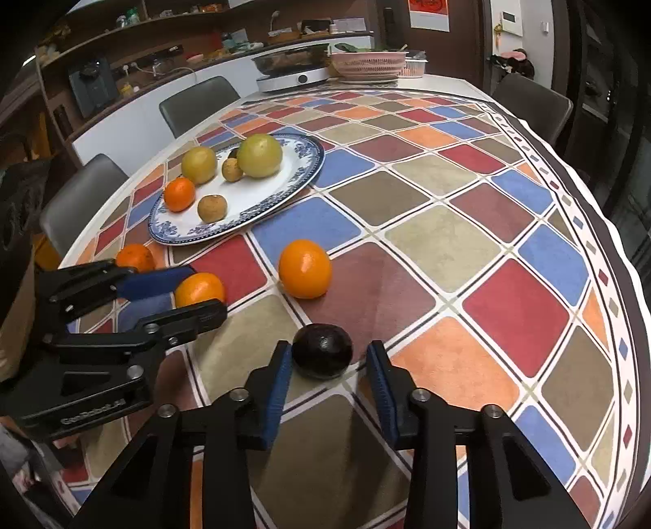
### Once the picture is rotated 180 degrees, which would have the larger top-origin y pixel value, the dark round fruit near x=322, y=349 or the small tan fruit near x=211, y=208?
the small tan fruit

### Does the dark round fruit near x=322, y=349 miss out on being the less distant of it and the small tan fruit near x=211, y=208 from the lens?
no

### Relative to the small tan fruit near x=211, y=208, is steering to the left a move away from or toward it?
toward

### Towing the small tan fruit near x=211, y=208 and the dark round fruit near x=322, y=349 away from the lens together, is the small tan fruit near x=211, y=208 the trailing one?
no

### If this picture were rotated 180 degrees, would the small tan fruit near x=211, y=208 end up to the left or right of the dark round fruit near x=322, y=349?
right

